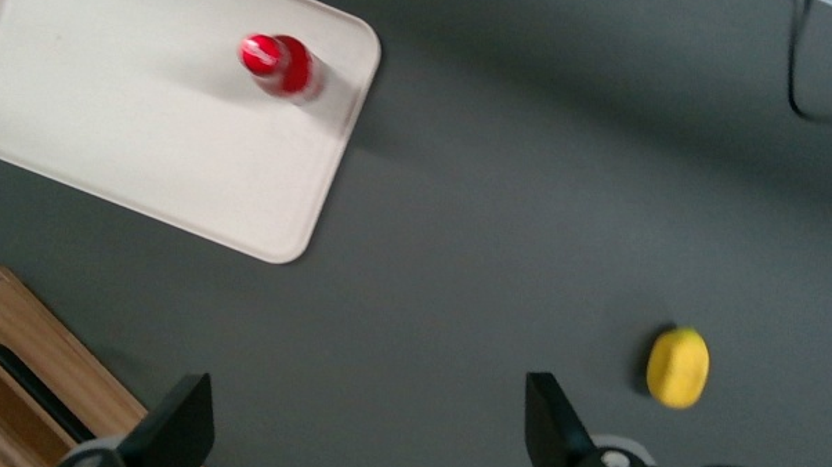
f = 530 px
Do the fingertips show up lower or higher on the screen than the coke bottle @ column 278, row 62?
lower
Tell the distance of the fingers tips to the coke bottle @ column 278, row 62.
roughly 0.31 m
